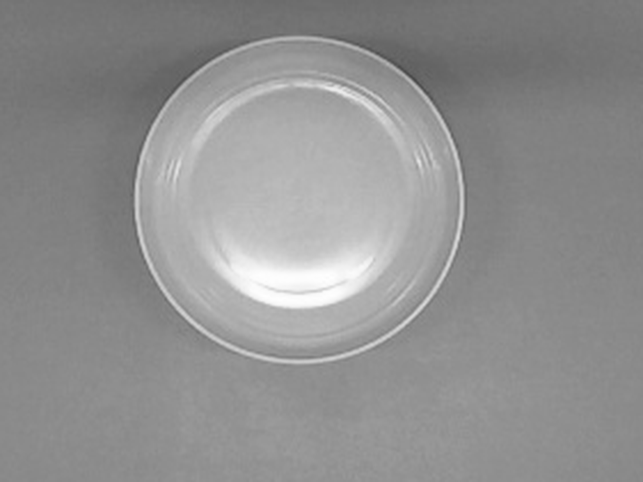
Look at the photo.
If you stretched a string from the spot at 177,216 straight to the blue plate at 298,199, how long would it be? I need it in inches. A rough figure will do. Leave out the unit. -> 3
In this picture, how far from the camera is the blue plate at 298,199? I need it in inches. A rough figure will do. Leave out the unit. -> 22
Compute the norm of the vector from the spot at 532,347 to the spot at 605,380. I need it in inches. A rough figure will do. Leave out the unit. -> 2
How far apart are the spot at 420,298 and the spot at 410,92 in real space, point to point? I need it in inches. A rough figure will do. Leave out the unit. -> 5
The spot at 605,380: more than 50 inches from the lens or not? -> No
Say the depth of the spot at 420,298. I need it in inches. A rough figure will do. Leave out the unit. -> 21
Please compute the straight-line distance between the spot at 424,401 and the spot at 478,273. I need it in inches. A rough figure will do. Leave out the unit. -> 3
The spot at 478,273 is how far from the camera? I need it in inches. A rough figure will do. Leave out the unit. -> 22
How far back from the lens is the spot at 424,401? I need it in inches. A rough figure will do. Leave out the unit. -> 22
